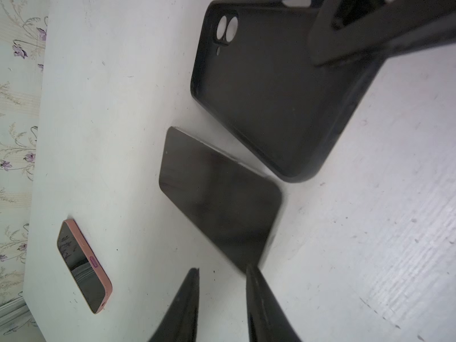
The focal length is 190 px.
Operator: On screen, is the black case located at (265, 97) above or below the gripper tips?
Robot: above
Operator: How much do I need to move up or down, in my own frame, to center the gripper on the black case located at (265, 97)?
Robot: up by 71mm
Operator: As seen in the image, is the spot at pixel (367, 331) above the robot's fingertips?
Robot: no
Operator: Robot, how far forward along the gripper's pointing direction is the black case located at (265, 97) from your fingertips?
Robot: 62mm
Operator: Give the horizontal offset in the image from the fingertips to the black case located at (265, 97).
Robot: right by 25mm
